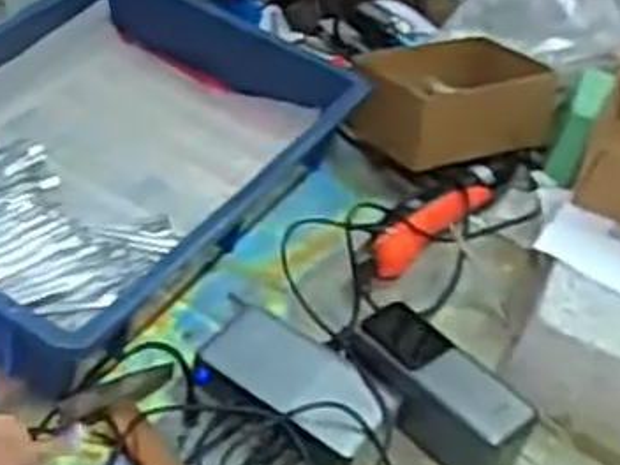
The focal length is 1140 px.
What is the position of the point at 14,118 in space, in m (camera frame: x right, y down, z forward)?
(-0.245, -0.094, 0.923)

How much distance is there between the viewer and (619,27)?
1078mm

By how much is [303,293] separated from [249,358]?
0.121 m

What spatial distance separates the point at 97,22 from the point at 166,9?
0.066 m

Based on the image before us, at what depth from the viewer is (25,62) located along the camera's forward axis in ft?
3.145

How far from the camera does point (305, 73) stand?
101.9 cm

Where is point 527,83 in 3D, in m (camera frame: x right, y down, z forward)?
(0.183, -0.127, 0.977)

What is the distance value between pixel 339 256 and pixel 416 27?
1.017ft

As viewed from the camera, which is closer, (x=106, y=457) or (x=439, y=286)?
(x=106, y=457)

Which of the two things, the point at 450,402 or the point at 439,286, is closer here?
the point at 450,402

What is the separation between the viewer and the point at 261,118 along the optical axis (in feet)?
3.372

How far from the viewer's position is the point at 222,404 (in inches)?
29.67

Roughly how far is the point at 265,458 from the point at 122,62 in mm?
444

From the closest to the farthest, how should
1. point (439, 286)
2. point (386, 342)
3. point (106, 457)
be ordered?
1. point (106, 457)
2. point (386, 342)
3. point (439, 286)

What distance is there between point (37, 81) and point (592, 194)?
1.541 feet

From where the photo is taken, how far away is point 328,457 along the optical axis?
74.9 cm

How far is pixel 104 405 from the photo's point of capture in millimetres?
731

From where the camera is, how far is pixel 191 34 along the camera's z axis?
1036 millimetres

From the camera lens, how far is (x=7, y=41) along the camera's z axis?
3.094ft

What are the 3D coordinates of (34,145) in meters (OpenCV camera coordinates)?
(-0.224, -0.071, 0.906)

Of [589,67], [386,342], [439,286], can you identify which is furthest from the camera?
[589,67]

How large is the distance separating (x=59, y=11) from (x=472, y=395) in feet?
1.661

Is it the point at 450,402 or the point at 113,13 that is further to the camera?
the point at 113,13
